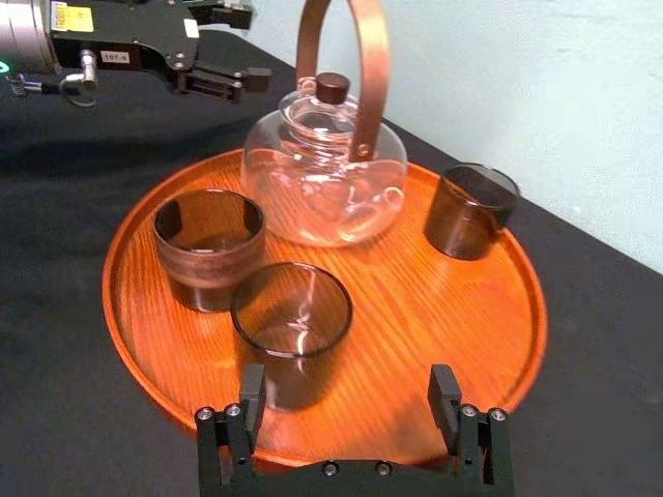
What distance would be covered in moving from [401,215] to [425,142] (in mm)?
177

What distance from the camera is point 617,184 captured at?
1.260 feet

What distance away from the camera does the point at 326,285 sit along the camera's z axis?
0.242 m

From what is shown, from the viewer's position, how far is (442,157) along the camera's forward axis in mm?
498

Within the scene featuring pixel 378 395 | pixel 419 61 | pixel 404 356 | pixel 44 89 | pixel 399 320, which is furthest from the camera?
pixel 419 61

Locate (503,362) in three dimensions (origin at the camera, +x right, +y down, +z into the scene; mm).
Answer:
(116, 74, 276)

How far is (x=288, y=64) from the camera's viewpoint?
2.235 feet

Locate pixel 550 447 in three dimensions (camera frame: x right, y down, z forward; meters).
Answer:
(0.129, 0.115, 0.241)

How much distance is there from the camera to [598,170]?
1.289ft

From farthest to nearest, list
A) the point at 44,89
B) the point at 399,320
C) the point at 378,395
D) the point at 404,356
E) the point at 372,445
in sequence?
the point at 44,89 > the point at 399,320 > the point at 404,356 > the point at 378,395 > the point at 372,445

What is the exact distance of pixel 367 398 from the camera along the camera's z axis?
0.811 feet

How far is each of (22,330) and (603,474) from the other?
1.193 feet

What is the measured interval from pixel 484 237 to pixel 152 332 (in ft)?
0.858

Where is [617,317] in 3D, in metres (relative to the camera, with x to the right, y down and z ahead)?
(0.230, 0.051, 0.327)

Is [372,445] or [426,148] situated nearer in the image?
[372,445]

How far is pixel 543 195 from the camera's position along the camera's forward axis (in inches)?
17.42

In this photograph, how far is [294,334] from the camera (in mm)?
274

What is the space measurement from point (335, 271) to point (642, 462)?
0.229 m

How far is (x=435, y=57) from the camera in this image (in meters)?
0.480

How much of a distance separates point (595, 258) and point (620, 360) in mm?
121

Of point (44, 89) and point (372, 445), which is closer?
point (372, 445)

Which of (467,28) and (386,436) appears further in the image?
(467,28)

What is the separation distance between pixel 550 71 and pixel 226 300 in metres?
0.370
